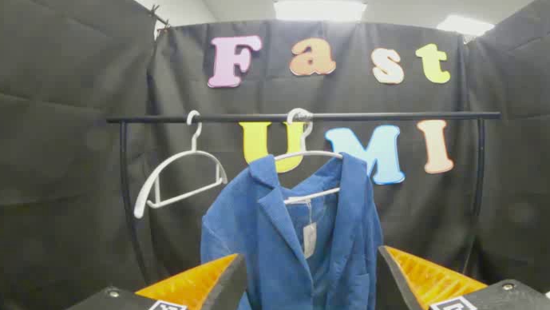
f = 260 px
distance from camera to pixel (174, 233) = 125 cm.
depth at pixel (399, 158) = 120 cm.
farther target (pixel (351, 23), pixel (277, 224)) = Pixel (351, 23).
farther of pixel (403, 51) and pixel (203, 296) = Pixel (403, 51).
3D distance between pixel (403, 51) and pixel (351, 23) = 39 cm.
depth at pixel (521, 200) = 71 cm.
